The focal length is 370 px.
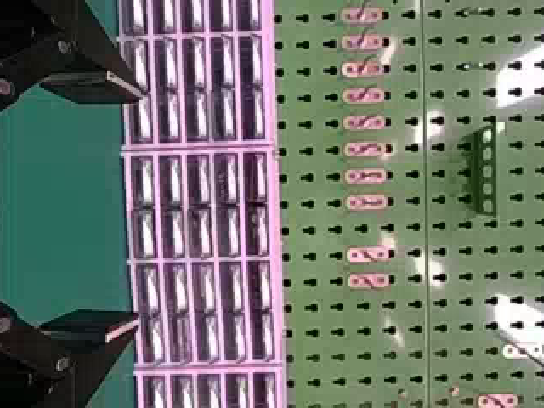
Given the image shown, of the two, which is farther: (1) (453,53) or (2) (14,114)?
(1) (453,53)

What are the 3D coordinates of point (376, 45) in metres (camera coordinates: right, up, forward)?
(0.196, 0.298, 0.673)

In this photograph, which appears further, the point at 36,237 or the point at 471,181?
the point at 471,181

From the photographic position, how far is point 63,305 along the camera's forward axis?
0.434 m

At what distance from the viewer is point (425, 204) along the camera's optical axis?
67.2 cm

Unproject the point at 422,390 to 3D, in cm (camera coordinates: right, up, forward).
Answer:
(29.1, -36.1, 68.1)

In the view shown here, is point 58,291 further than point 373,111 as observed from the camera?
No

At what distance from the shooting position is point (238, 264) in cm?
55.9

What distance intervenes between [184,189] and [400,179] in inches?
15.37

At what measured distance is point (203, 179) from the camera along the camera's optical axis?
0.553 meters

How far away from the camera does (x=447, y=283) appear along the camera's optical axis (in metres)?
0.671

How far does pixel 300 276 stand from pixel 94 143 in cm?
41.1

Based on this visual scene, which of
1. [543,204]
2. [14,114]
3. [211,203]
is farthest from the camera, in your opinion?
[543,204]

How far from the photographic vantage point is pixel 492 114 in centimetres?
65.5

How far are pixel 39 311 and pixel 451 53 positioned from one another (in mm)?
746

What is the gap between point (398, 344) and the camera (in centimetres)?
68.4

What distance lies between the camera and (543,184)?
2.128 feet

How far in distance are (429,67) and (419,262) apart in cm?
37.0

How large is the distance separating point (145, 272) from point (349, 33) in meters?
0.551

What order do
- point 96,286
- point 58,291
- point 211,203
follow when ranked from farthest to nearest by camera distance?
1. point 211,203
2. point 96,286
3. point 58,291

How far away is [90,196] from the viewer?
1.613ft

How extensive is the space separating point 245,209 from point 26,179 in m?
0.269

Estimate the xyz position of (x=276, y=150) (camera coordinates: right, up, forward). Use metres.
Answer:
(0.009, 0.096, 0.664)
